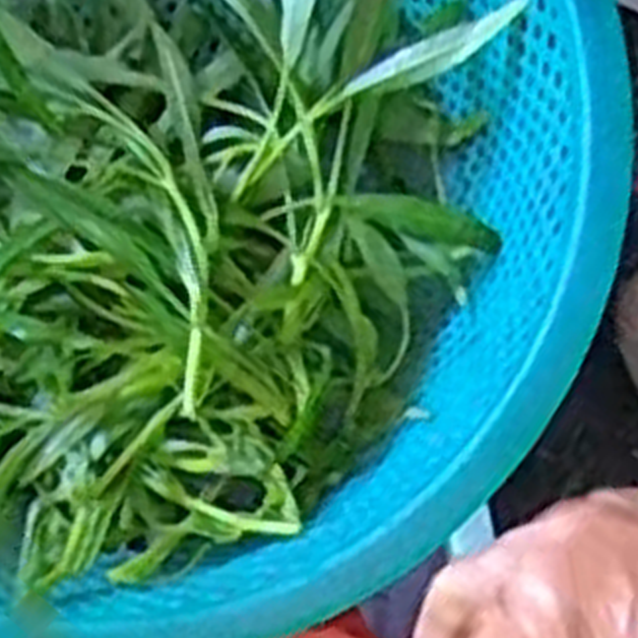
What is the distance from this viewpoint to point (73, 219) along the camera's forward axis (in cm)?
52.9

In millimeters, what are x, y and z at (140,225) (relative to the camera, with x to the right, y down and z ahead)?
(-66, -34, 530)

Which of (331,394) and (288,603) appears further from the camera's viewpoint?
(331,394)

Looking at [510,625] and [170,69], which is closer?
[510,625]

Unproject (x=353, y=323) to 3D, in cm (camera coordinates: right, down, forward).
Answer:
(1.3, 0.2, 55.7)

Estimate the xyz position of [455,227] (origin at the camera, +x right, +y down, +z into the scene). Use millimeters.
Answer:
(52, -34, 543)

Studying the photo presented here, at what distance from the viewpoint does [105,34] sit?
604 millimetres

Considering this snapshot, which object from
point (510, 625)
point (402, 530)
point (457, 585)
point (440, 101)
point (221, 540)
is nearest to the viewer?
point (510, 625)

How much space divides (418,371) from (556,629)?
24.7 cm

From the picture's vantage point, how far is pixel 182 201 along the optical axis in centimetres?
53.5

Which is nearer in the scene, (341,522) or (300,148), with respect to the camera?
(341,522)

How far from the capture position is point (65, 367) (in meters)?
0.540

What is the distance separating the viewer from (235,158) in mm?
553

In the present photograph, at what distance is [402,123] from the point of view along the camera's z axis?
0.578m

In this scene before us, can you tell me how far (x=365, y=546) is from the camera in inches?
17.74

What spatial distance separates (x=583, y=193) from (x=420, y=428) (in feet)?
0.346

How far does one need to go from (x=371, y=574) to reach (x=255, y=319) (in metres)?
0.123

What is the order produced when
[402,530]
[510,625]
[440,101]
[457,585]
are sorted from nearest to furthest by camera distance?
[510,625]
[457,585]
[402,530]
[440,101]

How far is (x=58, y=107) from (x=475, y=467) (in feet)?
0.714

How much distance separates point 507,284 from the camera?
0.519 m

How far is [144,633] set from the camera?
17.78 inches

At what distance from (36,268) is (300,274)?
0.326 feet

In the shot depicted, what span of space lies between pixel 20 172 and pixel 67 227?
0.030 meters
